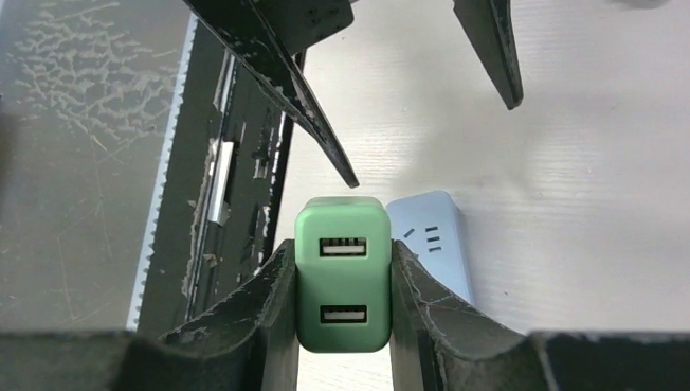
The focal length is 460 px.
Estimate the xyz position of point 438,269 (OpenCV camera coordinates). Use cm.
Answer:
(5.6, 4.4, 27.1)

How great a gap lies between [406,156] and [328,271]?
21.5 centimetres

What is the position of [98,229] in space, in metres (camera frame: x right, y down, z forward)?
(-0.232, 0.032, 0.431)

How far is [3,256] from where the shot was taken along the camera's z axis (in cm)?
48.1

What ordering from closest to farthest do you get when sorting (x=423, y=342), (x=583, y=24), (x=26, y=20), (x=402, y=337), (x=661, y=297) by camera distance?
(x=423, y=342)
(x=402, y=337)
(x=661, y=297)
(x=583, y=24)
(x=26, y=20)

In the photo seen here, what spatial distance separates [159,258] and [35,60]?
328 millimetres

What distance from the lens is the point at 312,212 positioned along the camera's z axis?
121 mm

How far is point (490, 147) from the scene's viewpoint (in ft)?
0.992

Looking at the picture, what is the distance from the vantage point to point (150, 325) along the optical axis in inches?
14.93

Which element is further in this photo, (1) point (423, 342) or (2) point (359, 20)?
(2) point (359, 20)

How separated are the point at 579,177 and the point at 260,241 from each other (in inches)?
9.00

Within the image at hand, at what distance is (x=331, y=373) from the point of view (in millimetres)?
312

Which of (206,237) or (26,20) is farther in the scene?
(26,20)

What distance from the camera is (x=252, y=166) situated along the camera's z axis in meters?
0.378

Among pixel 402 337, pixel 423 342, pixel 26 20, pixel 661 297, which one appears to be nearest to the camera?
pixel 423 342

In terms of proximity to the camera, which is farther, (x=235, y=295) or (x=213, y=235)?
(x=213, y=235)

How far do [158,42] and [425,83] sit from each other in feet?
0.928

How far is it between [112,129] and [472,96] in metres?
0.348

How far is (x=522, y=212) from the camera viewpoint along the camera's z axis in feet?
0.935

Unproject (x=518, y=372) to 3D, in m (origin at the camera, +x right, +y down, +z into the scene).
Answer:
(0.015, 0.016, 0.040)

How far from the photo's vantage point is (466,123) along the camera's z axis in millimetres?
313

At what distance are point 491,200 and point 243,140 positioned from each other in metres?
0.208

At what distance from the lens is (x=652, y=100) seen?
269 millimetres
